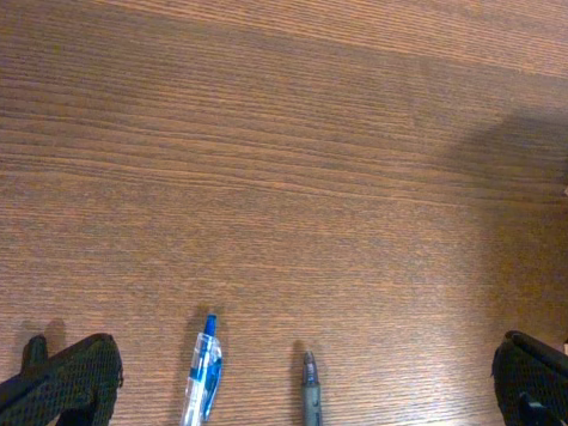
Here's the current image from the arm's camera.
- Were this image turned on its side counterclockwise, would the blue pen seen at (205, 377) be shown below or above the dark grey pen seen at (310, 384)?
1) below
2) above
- 1) below
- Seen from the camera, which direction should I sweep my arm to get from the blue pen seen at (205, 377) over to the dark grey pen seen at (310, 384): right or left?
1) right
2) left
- 1) right
